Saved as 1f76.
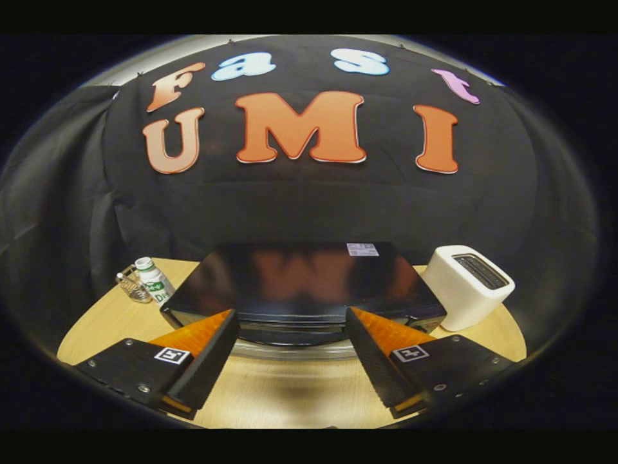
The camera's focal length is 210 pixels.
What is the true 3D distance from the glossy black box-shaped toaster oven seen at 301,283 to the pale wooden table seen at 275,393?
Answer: Measured point to point, the glossy black box-shaped toaster oven seen at 301,283 and the pale wooden table seen at 275,393 are 8.7 inches apart.
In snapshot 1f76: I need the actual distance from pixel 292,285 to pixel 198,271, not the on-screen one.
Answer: A string stretched from pixel 292,285 to pixel 198,271 would measure 5.9 inches.
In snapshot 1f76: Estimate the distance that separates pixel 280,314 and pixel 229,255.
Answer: Taking depth into account, pixel 280,314 and pixel 229,255 are 7.1 inches apart.
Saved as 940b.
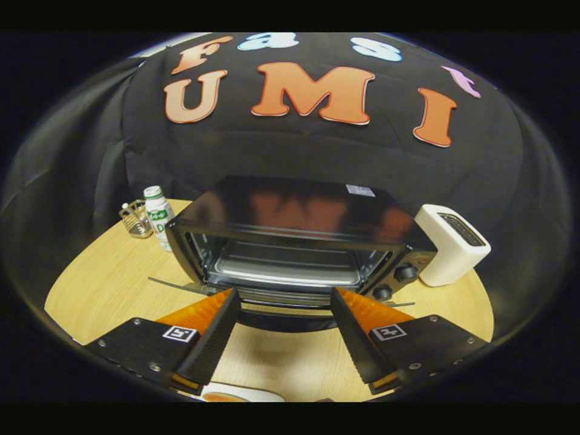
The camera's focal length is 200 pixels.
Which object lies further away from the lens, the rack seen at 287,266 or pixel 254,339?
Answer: Of the rack seen at 287,266 and pixel 254,339, the more remote from the camera is the rack seen at 287,266.
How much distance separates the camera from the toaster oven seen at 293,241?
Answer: The toaster oven seen at 293,241 sits 8.7 inches from the camera.
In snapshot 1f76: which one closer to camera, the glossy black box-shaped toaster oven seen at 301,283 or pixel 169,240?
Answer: Out of the glossy black box-shaped toaster oven seen at 301,283 and pixel 169,240, closest to the camera is the glossy black box-shaped toaster oven seen at 301,283.
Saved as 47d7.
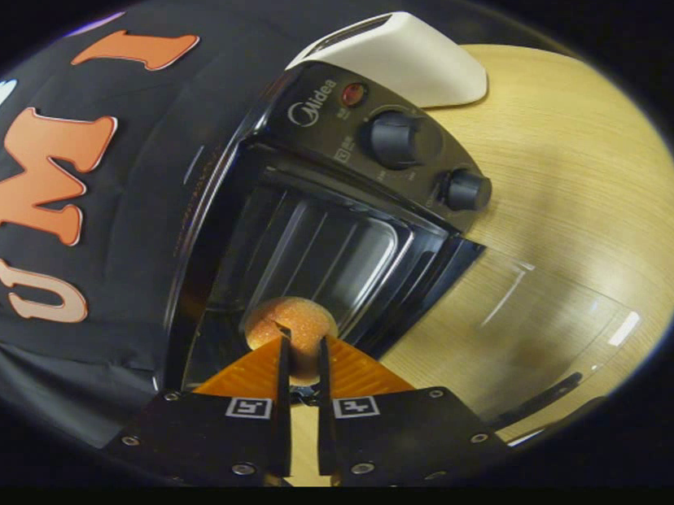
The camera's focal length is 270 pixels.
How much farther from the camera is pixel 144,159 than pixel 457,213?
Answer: Along the optical axis, pixel 144,159 is offset behind pixel 457,213 by 8.3 inches.
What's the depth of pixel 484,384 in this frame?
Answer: Pixel 484,384 lies at roughly 6.0 inches from the camera.
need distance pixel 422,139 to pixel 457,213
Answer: The straight-line distance between pixel 422,139 and pixel 457,213 is 3.1 inches.
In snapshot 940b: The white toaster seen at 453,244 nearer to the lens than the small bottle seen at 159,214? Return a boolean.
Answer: true
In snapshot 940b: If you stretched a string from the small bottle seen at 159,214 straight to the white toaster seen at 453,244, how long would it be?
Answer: The distance from the small bottle seen at 159,214 to the white toaster seen at 453,244 is 23.7 inches.
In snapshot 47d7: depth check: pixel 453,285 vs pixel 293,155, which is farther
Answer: As for pixel 453,285 and pixel 293,155, the farther away is pixel 453,285.
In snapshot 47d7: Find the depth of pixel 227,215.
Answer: The estimated depth of pixel 227,215 from the camera is 4.1 inches.
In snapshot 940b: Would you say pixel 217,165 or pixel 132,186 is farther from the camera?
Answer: Of pixel 217,165 and pixel 132,186, the camera is farther from pixel 132,186.
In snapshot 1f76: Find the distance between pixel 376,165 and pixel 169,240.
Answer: As the crow flies, pixel 376,165 to pixel 169,240 is 30.7 inches.
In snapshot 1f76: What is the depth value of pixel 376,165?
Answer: Pixel 376,165 sits 20.0 inches from the camera.
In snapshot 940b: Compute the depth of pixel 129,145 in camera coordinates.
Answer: Seen from the camera, pixel 129,145 lies at a depth of 23.7 inches.
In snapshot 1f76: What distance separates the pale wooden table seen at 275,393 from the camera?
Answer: The camera sees the pale wooden table seen at 275,393 at a depth of 9.2 inches.
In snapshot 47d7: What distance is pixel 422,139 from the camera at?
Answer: The camera is separated from pixel 422,139 by 3.7 inches.
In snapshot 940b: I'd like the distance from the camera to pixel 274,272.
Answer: The depth at pixel 274,272 is 12.6 inches.
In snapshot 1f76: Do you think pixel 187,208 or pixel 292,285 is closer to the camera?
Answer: Of the two, pixel 187,208 and pixel 292,285, the one nearest the camera is pixel 292,285.
